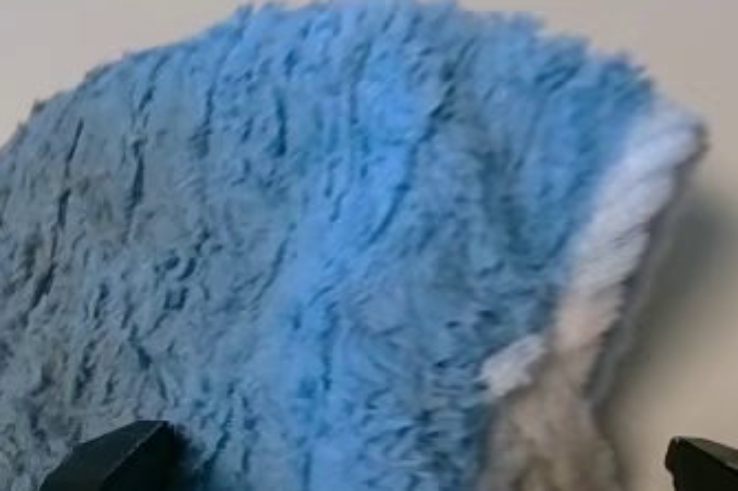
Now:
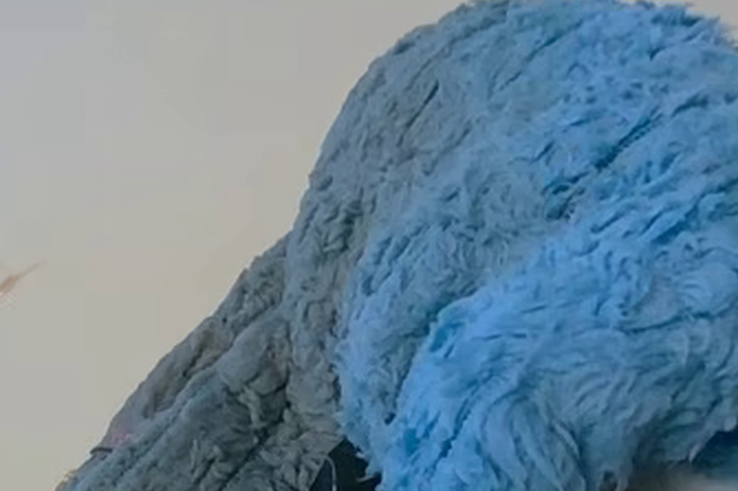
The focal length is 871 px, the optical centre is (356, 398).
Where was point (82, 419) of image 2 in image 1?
out of view
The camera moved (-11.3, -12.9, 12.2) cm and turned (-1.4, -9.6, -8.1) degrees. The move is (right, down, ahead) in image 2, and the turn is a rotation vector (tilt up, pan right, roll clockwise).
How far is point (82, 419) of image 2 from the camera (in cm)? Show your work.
In image 1: out of view, so can't triangulate
Depth ≈ 16.7 cm
